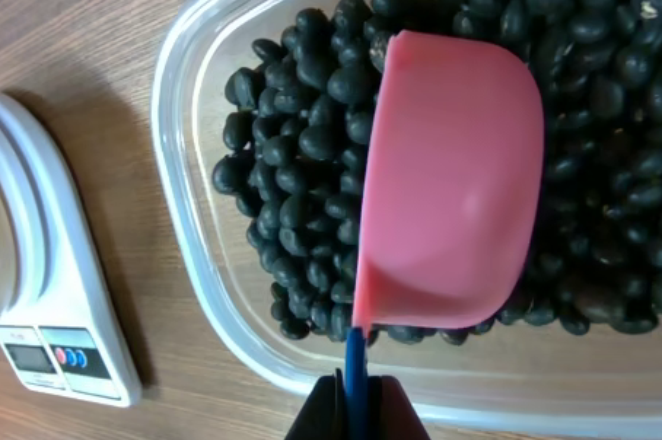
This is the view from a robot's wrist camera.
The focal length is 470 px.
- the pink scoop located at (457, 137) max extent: 0.059 m
